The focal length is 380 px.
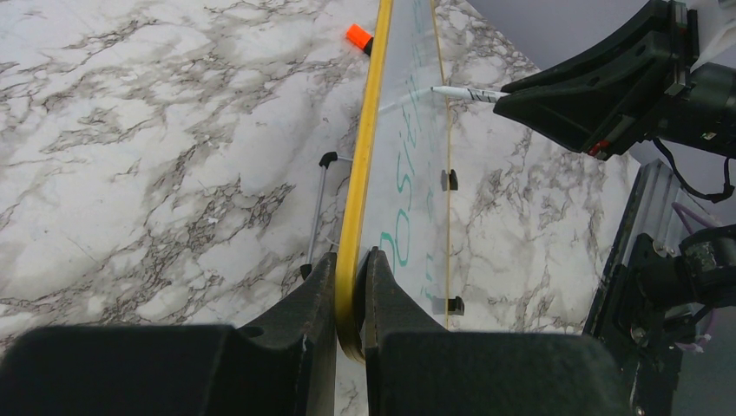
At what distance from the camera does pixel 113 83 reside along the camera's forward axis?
0.374 m

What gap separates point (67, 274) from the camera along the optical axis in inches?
11.52

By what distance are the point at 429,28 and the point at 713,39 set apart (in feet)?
0.631

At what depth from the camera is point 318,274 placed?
11.7cm

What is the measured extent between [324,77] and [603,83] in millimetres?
333

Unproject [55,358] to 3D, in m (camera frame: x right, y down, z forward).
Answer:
(-0.028, 0.013, 0.033)

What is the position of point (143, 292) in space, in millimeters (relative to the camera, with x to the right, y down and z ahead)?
(-189, 66, 307)

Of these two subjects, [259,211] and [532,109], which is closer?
[532,109]

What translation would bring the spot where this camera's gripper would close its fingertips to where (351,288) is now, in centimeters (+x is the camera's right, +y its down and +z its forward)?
(0.1, 0.5, -2.9)

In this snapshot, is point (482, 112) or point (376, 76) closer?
point (376, 76)

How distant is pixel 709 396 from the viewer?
0.501 meters

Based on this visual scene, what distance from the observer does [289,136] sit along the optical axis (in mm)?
428

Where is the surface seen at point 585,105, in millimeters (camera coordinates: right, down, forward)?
(161, -81, 281)

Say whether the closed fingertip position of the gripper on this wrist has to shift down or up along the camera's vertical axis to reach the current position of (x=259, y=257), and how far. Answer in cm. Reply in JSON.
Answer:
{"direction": "down", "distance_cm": 2.4}

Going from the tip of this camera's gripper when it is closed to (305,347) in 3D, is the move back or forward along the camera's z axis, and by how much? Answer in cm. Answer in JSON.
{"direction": "back", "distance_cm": 8.2}

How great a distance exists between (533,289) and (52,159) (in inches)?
20.67

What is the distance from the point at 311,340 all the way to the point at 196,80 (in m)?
0.423

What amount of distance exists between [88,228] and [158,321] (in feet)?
0.326

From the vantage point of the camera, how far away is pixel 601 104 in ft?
0.896

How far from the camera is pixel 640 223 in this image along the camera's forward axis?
1.993ft

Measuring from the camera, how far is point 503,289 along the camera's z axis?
1.485 feet

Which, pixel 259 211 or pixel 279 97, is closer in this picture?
pixel 259 211

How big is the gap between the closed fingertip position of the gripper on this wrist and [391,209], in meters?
0.039

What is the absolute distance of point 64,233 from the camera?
30.4 cm

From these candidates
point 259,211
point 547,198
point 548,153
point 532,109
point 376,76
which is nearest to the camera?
point 376,76

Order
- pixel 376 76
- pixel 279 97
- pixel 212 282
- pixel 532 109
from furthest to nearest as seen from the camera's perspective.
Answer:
pixel 279 97
pixel 212 282
pixel 532 109
pixel 376 76

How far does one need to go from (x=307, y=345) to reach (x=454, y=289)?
14.83 inches
